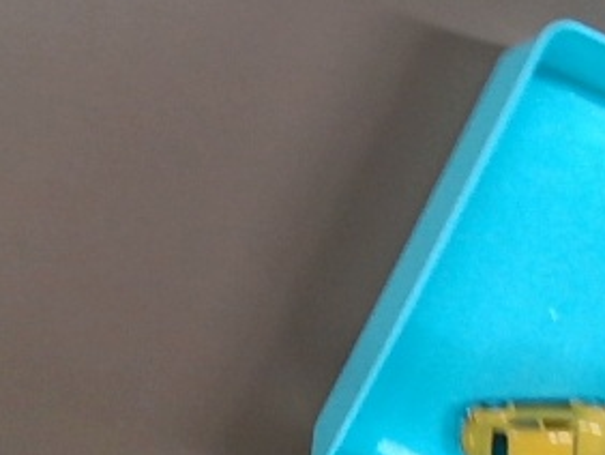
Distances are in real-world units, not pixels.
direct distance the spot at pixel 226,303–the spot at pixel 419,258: 0.145 m.
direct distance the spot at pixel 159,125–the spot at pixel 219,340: 0.154 m.
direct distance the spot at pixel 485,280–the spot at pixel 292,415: 0.164 m.
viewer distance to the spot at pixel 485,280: 0.580 m.
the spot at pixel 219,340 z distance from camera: 0.578 m.
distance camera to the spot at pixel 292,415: 0.590 m.
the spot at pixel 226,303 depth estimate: 0.573 m.
